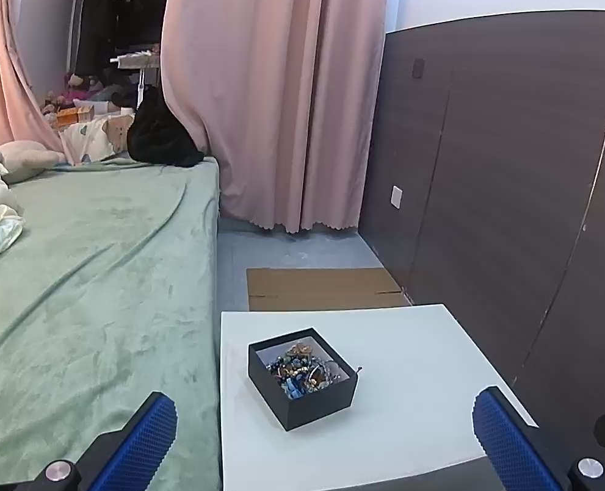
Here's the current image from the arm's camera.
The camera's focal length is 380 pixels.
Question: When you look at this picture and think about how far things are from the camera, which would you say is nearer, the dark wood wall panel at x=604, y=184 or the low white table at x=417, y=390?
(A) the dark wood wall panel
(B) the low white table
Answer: B

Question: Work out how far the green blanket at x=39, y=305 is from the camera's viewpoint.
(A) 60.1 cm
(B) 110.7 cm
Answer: A

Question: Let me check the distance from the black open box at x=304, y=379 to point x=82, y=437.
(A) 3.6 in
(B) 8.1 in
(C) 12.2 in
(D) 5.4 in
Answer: C

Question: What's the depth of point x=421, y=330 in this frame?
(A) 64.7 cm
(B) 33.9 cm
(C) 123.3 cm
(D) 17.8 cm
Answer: A

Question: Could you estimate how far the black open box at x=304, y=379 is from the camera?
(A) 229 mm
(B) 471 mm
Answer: B

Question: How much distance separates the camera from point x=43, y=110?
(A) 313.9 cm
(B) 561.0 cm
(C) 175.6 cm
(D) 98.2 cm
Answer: C

